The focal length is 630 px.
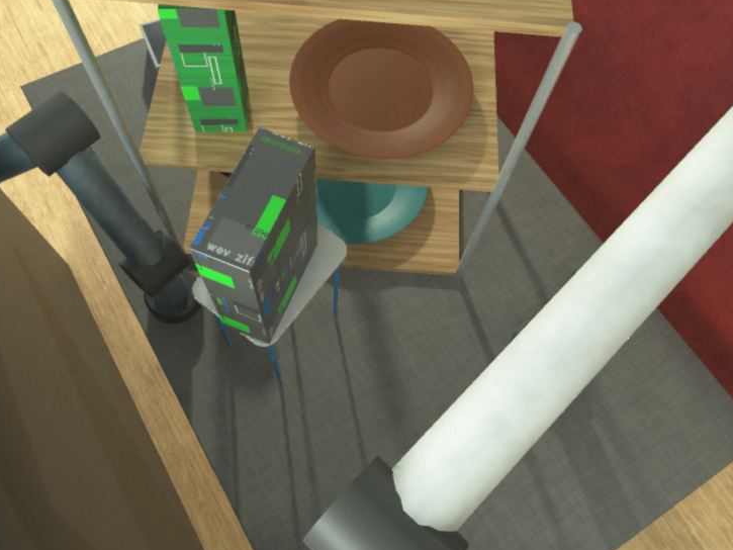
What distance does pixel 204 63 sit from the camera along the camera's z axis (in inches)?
28.00

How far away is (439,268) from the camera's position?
3.494 feet

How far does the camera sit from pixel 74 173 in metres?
0.733

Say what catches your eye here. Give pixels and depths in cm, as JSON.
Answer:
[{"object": "box", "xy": [208, 66], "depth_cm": 71.6}, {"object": "plate", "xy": [381, 87], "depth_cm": 86.7}]

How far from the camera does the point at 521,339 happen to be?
43.2 cm

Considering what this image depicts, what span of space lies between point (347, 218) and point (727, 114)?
26.74 inches

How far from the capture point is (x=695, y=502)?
1.581 meters

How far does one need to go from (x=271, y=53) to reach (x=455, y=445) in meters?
0.668

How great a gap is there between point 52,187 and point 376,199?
1194 mm

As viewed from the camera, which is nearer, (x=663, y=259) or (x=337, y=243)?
(x=663, y=259)

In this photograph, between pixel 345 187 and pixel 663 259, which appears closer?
pixel 663 259

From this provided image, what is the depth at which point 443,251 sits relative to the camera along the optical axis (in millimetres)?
1079

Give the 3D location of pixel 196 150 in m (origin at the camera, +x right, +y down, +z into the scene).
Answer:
(-0.219, -0.161, 0.814)

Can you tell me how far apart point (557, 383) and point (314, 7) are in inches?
15.13

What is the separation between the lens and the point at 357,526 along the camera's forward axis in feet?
1.244

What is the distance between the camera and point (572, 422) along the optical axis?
984 mm

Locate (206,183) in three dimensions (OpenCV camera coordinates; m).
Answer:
(-0.280, -0.160, 1.106)
